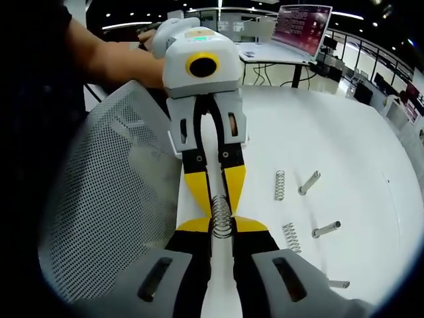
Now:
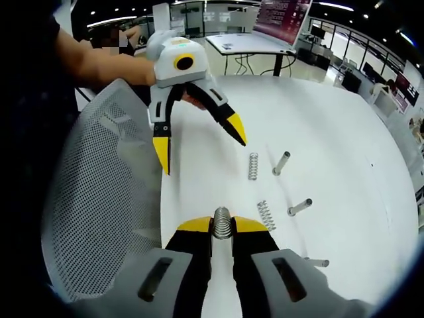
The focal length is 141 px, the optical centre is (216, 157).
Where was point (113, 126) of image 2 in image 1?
[126, 132]
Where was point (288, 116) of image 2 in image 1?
[311, 130]
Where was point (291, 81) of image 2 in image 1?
[310, 94]
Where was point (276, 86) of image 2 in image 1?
[296, 98]
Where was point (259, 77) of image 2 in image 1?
[278, 88]
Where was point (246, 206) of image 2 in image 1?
[271, 228]
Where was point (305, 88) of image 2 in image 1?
[324, 101]
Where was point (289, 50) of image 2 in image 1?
[310, 61]
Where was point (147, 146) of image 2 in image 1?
[162, 156]
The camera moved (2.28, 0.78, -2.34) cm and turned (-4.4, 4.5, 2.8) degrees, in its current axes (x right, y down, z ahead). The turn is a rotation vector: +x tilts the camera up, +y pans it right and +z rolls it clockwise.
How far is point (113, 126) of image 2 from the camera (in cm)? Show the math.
In image 1: (126, 132)
Lens distortion: too large to triangulate
Estimated depth ≈ 20.1 cm
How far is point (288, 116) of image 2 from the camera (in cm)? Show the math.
In image 1: (311, 130)
Lens distortion: too large to triangulate
Estimated depth ≈ 33.7 cm
